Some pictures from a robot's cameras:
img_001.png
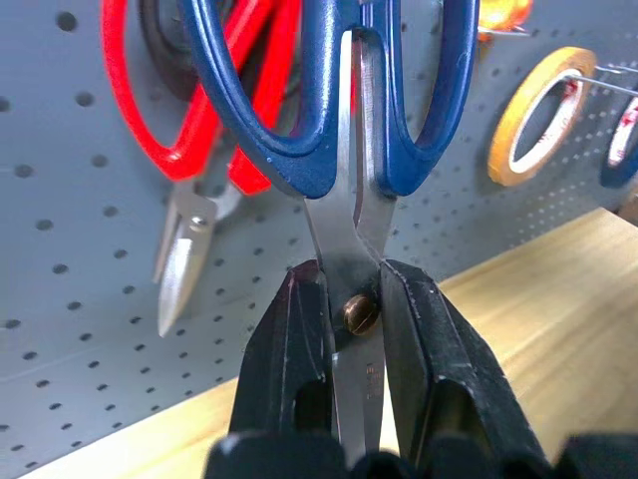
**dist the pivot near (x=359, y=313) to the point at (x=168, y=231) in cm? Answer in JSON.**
{"value_cm": 12}

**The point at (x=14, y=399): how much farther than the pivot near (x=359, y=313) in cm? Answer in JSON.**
{"value_cm": 11}

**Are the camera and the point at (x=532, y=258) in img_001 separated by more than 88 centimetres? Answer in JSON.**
{"value": false}

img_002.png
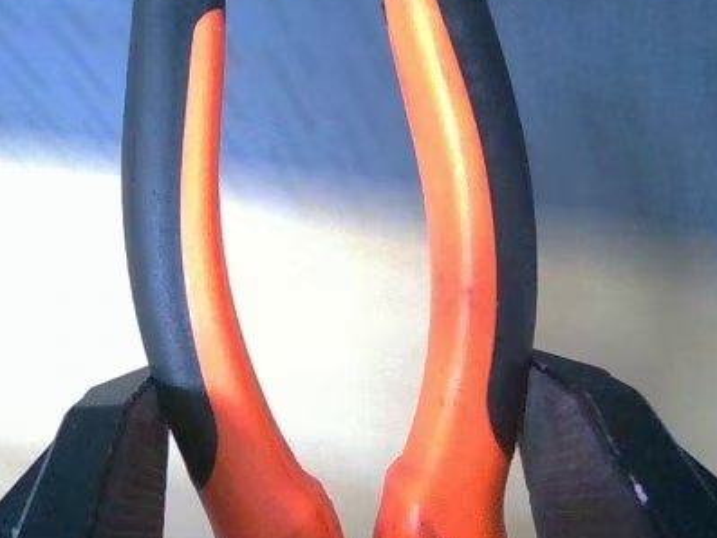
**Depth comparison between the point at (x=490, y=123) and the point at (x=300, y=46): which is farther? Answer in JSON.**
{"value": "point at (x=300, y=46)"}

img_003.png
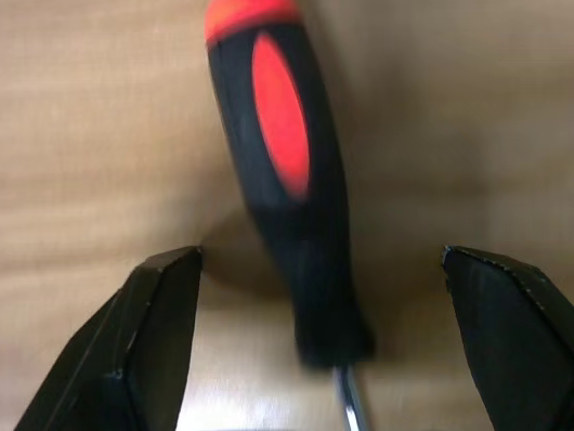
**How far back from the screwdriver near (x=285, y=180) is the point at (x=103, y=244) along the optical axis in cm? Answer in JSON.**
{"value_cm": 2}

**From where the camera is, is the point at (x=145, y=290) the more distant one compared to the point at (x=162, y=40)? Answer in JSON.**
{"value": false}

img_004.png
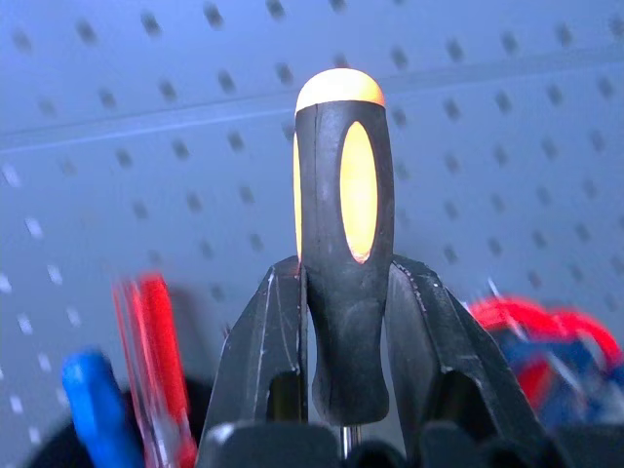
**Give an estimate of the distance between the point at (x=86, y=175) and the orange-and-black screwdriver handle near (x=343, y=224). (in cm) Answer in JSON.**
{"value_cm": 15}

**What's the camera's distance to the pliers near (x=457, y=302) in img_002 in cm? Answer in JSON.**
{"value_cm": 9}

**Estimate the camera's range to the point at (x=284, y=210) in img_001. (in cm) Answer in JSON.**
{"value_cm": 23}

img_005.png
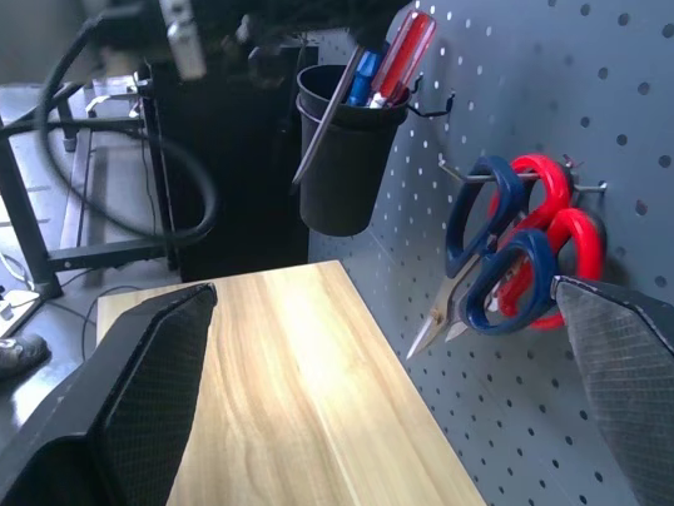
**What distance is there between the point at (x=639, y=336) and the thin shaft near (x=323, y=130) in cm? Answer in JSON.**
{"value_cm": 27}

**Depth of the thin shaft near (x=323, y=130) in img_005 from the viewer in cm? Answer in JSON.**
{"value_cm": 32}

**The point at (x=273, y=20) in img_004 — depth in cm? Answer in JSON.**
{"value_cm": 17}

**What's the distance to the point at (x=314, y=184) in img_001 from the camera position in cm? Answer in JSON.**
{"value_cm": 9}

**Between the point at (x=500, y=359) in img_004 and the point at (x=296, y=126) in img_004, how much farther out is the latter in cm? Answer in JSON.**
{"value_cm": 3}

